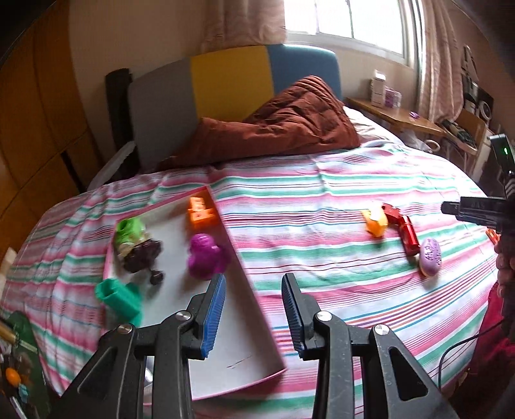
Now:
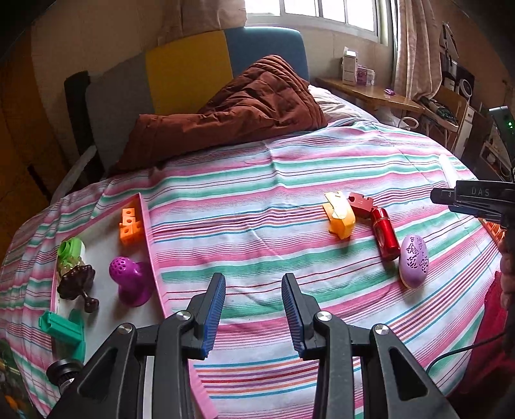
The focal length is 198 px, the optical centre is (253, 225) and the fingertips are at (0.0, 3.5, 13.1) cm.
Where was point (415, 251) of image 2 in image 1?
[431, 249]
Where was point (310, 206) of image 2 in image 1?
[352, 211]
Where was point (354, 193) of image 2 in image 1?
[385, 203]
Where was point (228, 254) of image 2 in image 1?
[291, 241]
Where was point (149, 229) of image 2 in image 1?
[221, 216]
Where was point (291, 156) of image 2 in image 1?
[334, 170]
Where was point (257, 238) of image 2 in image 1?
[314, 231]
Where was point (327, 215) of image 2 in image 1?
[364, 218]
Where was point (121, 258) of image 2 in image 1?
[202, 234]
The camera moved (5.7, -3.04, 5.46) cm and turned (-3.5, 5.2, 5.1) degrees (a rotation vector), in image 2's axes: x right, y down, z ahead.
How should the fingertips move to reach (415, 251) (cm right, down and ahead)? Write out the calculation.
Same point in image 1: (431, 249)
Lens distortion: too large to triangulate
Depth by eye ≈ 16.6 cm
Right of the camera ≈ 18.2 cm
Down from the camera ≈ 3.0 cm
Offset = (right, down, depth) - fingertips = (18.2, 3.0, 16.6) - (0.0, 3.5, 13.1) = (18.2, -0.5, 3.5) cm
Between the fingers? no
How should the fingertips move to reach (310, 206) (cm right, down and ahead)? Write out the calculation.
Same point in image 1: (352, 211)
Lens distortion: too large to triangulate
Depth by eye ≈ 25.9 cm
Right of the camera ≈ 7.7 cm
Down from the camera ≈ -2.5 cm
Offset = (right, down, depth) - fingertips = (7.7, -2.5, 25.9) - (0.0, 3.5, 13.1) = (7.7, -6.0, 12.8) cm
Between the fingers? no
